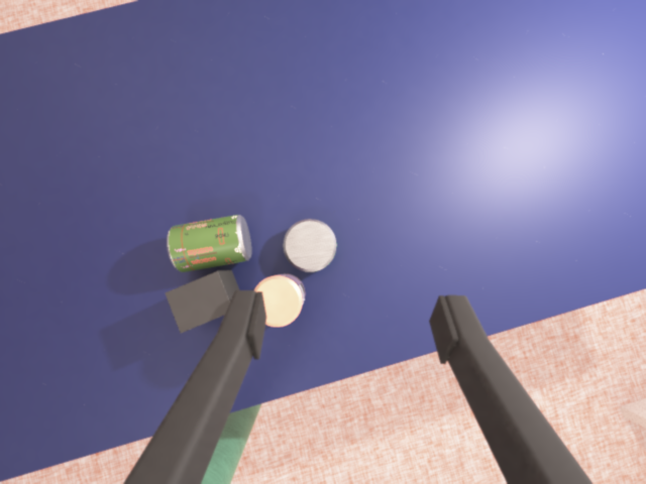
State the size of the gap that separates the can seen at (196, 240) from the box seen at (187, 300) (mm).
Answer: approximately 9 millimetres
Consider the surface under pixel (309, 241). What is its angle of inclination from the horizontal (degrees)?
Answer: approximately 0 degrees
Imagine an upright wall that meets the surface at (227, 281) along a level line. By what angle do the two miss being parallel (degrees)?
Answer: approximately 1 degree
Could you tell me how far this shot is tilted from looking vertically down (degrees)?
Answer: approximately 4 degrees
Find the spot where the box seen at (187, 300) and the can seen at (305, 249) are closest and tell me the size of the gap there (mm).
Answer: approximately 94 millimetres
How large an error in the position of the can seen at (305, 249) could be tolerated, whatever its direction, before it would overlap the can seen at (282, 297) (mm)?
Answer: approximately 13 millimetres
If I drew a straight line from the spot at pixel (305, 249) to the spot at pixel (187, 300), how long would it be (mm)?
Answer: approximately 187 millimetres
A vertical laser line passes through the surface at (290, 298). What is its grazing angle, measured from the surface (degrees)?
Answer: approximately 90 degrees
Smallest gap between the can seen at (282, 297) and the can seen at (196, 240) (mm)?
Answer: approximately 45 millimetres
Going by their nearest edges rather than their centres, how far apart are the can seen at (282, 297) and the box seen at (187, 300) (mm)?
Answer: approximately 35 millimetres
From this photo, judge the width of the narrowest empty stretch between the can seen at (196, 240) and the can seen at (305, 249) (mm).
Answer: approximately 53 millimetres
